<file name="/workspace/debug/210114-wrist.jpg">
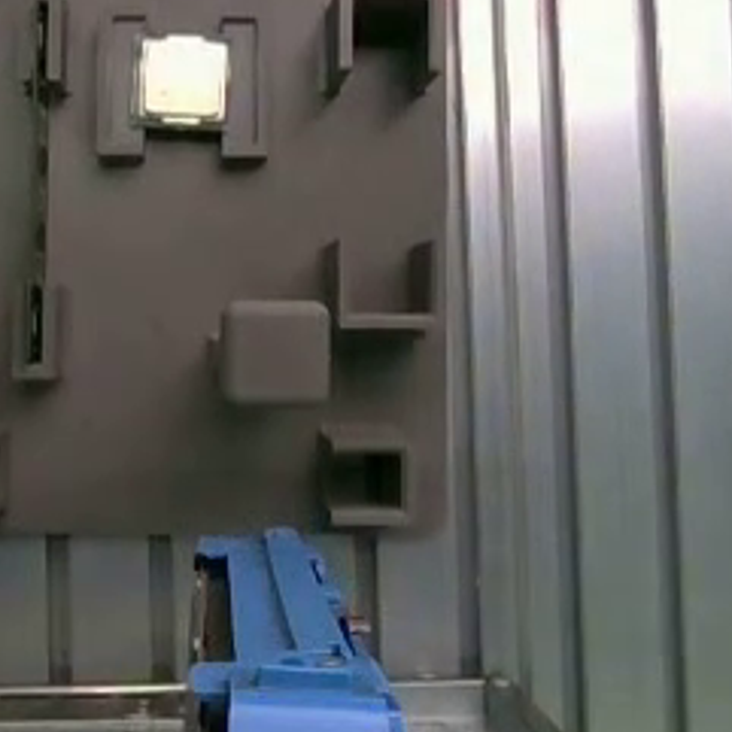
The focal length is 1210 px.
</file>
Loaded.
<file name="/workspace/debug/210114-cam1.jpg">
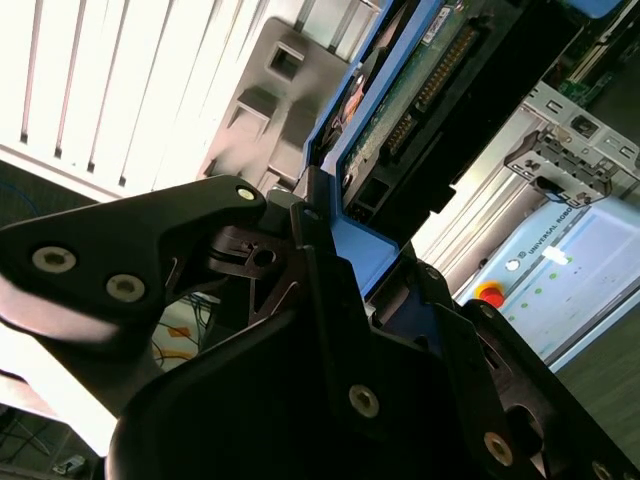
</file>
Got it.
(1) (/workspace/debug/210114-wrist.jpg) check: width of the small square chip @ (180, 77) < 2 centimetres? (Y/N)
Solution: N
